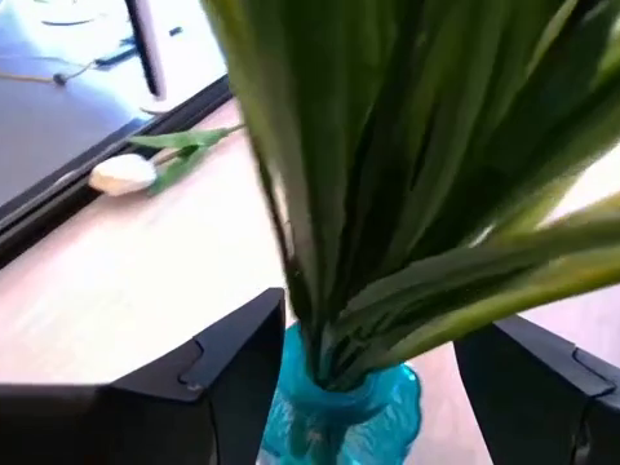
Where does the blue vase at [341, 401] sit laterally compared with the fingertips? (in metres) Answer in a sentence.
It comes to 0.006 metres to the left.
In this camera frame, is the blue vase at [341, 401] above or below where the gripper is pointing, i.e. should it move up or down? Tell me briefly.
Down, in the camera frame.
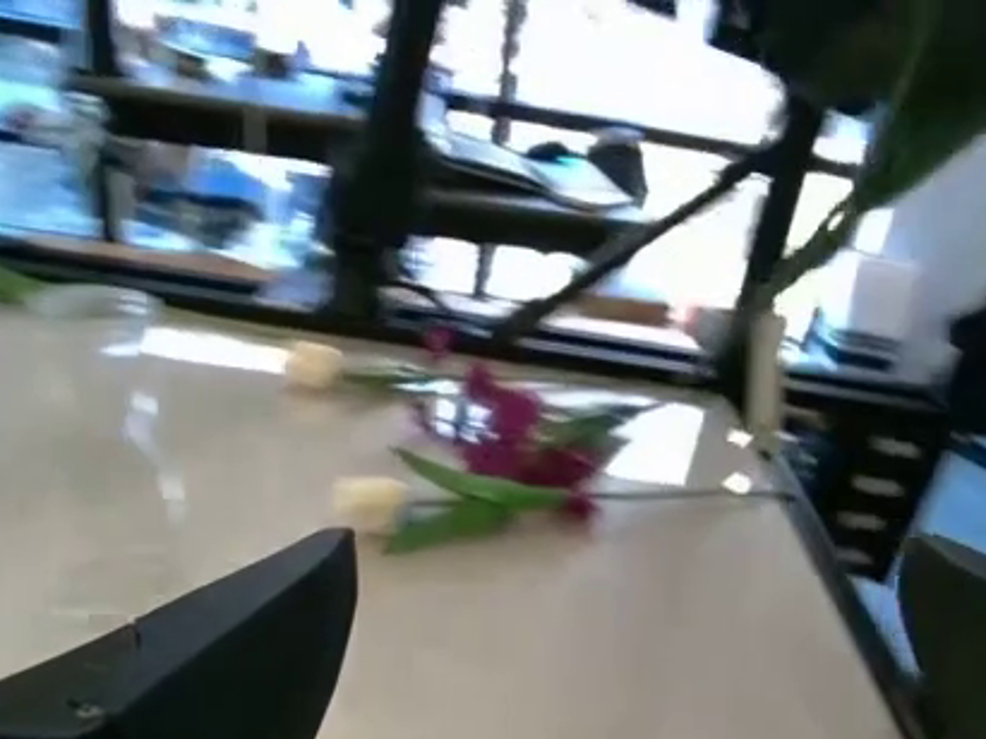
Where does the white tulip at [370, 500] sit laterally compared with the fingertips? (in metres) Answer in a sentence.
It comes to 0.114 metres to the left.
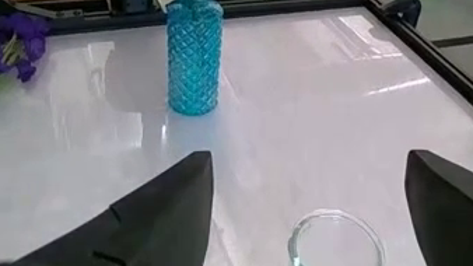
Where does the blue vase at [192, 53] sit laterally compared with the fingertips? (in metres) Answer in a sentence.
It comes to 0.082 metres to the left.
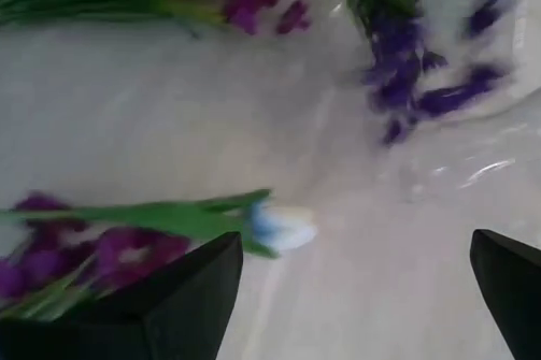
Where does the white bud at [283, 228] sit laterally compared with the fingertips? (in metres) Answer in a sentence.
It comes to 0.033 metres to the left.
